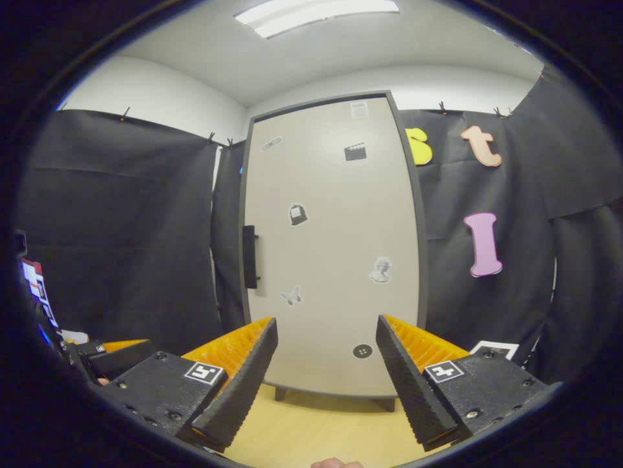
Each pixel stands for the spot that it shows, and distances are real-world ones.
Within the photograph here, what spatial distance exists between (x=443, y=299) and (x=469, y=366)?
3.289ft

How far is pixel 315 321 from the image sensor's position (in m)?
0.407

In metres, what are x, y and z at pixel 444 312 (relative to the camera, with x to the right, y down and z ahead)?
(0.656, 0.441, 0.812)

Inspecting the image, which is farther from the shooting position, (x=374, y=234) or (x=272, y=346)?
(x=374, y=234)

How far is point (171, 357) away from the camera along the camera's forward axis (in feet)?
0.226

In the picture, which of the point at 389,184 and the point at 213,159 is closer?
the point at 389,184

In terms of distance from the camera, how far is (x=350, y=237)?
0.399 metres

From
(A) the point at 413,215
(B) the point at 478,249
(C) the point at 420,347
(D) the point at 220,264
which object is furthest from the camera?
(D) the point at 220,264

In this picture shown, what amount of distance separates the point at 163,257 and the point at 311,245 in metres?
0.871

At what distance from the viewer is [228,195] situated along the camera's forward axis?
1.205m

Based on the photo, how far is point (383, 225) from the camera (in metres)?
0.383

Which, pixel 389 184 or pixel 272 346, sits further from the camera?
pixel 389 184

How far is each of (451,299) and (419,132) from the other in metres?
1.052

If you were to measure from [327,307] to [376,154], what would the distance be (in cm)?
37.9

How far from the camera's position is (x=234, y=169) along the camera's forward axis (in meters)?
1.225

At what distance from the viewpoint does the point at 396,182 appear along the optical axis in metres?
0.381

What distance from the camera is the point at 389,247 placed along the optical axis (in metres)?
0.375

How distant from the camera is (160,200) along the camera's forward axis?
868mm

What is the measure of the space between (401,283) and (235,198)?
1110 mm

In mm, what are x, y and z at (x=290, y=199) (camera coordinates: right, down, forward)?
(-46, -84, 444)

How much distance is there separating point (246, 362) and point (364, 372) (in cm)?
42.1

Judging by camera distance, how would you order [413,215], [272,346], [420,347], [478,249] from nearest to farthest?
[420,347] < [272,346] < [413,215] < [478,249]

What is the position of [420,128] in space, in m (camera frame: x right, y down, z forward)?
(0.627, -0.713, 0.952)
